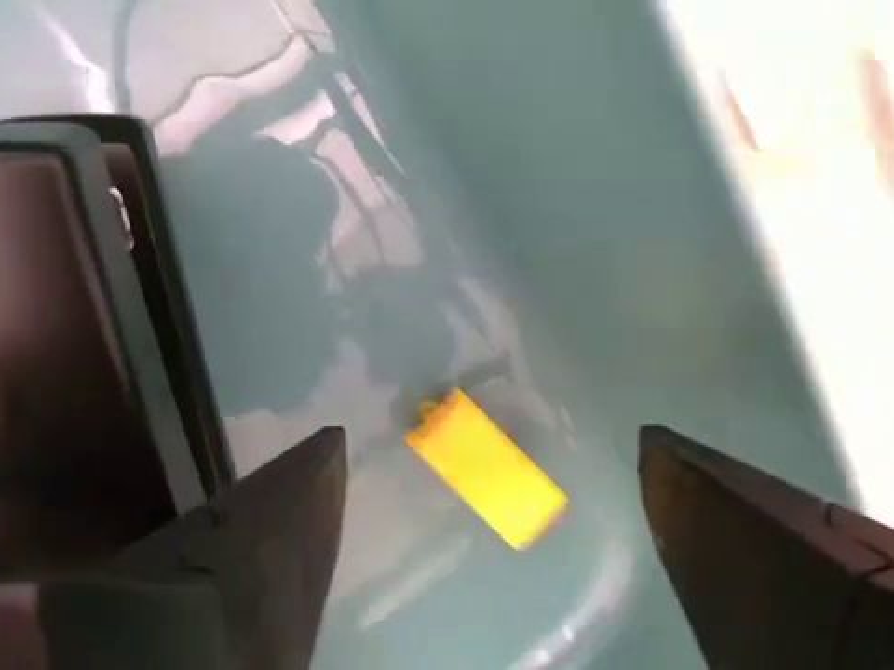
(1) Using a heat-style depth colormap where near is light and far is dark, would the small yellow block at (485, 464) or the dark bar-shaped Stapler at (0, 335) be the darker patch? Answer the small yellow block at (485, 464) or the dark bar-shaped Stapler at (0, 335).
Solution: the small yellow block
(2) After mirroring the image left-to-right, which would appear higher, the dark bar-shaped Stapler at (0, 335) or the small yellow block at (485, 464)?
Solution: the dark bar-shaped Stapler
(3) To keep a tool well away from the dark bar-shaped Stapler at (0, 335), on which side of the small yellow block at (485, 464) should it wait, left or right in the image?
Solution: right
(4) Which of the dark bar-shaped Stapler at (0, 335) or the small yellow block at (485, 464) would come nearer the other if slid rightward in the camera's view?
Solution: the dark bar-shaped Stapler
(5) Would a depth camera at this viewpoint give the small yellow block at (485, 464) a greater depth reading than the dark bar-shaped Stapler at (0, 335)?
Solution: yes
